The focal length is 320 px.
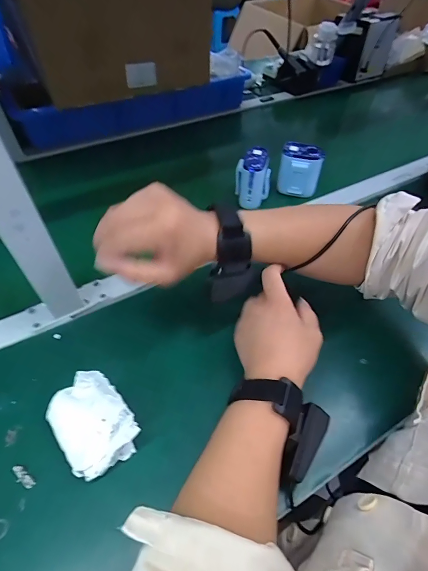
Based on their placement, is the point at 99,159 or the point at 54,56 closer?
the point at 54,56

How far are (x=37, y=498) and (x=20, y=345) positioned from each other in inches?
6.65

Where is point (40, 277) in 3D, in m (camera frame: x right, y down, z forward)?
(-0.190, -0.008, 0.356)

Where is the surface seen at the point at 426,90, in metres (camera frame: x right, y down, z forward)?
(0.692, -0.635, 1.046)

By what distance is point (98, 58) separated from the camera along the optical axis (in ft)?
1.97

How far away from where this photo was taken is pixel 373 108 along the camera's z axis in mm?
1002

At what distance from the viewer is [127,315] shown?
1.366 feet

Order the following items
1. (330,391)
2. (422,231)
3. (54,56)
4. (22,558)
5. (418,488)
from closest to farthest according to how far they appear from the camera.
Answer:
(418,488), (22,558), (422,231), (330,391), (54,56)

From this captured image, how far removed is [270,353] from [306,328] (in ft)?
0.15

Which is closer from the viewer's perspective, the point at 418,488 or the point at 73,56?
the point at 418,488

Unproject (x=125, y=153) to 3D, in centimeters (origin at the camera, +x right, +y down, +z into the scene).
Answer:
(-19.9, -29.6, 72.4)

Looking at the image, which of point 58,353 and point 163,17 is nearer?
point 58,353

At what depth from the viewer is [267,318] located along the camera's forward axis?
1.015 ft

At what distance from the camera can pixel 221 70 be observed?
2.562 feet

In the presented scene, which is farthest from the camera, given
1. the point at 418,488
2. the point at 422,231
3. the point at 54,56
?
the point at 54,56

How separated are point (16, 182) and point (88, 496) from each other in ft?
0.94

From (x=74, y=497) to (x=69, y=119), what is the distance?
0.69m

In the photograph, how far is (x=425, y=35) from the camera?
1.02 meters

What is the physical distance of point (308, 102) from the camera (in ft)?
3.04

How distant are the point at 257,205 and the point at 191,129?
0.35 metres

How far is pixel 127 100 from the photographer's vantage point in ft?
2.27

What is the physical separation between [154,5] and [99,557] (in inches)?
33.06

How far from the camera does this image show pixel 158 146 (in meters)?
0.76
